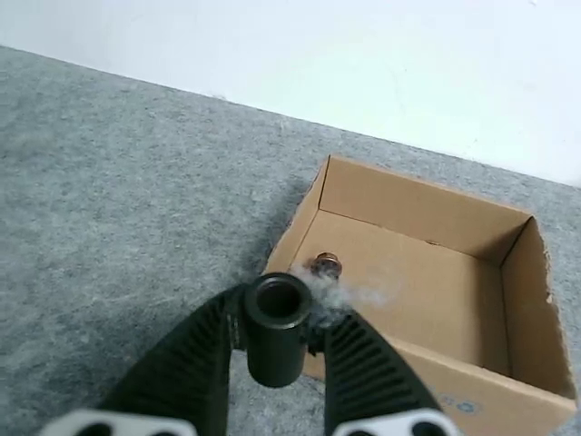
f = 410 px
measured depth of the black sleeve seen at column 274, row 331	4.1 in
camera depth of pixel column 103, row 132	15.2 in
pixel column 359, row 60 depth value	16.6 in
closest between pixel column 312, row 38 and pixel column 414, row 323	pixel column 414, row 323
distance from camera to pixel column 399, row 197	12.3 in
